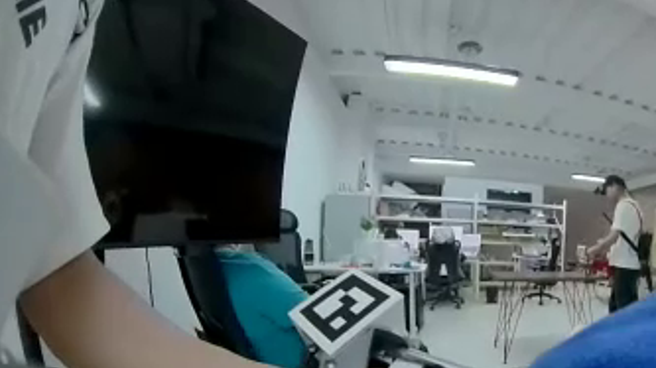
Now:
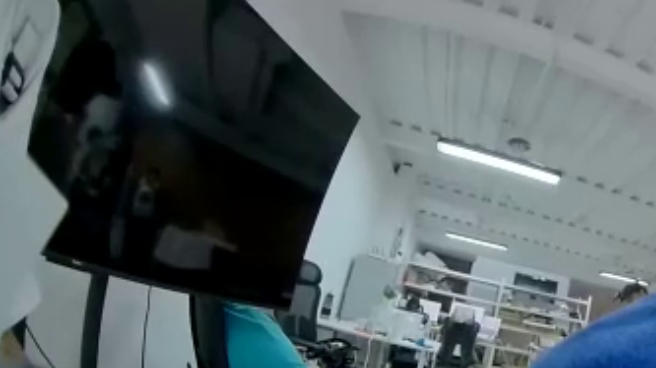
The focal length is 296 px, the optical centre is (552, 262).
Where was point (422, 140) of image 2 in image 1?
[368, 63]
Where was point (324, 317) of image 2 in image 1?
[308, 263]
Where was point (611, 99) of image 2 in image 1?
out of view
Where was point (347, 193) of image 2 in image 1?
[304, 133]
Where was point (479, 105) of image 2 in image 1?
[422, 13]
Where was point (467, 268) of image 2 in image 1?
[438, 191]
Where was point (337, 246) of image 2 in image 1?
[306, 189]
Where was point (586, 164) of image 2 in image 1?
[543, 62]
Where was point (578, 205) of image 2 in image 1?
[540, 107]
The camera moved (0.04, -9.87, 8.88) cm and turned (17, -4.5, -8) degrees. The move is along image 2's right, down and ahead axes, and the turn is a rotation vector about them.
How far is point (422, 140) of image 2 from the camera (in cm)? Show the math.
Match in image 1: (368, 63)
Lens distortion: too large to triangulate
Depth ≈ 310.9 cm
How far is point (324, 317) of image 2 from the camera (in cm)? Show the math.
Match in image 1: (308, 263)
Lens distortion: too large to triangulate
Depth ≈ 231.8 cm
